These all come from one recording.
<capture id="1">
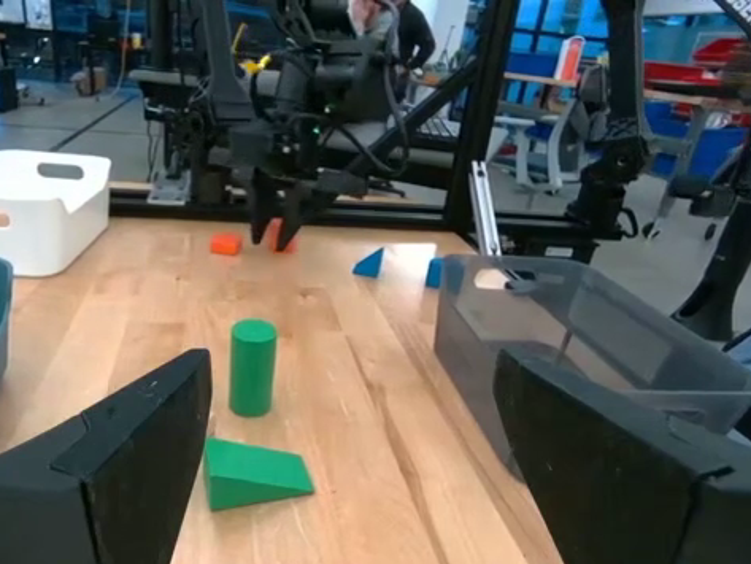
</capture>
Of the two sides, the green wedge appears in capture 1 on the left.
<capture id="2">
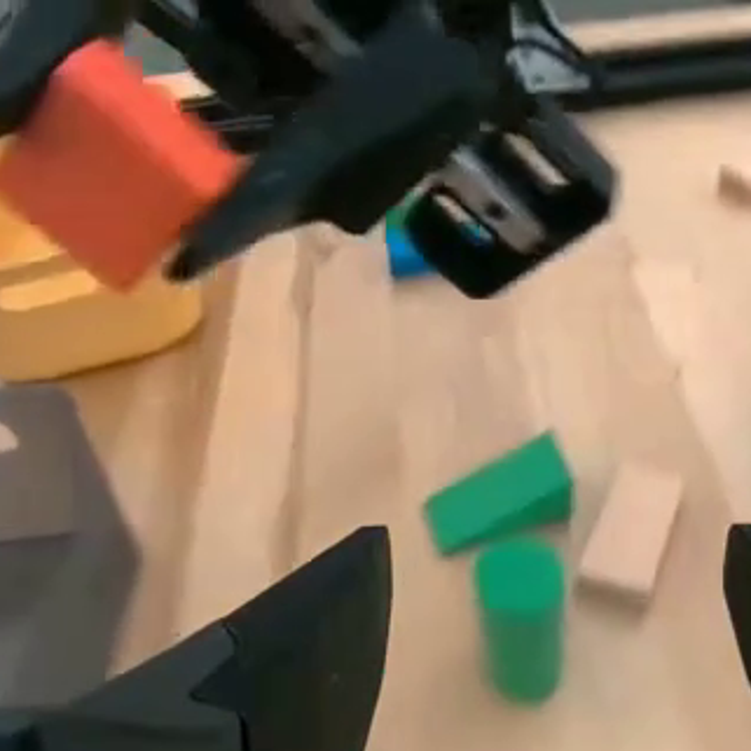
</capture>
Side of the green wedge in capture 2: right.
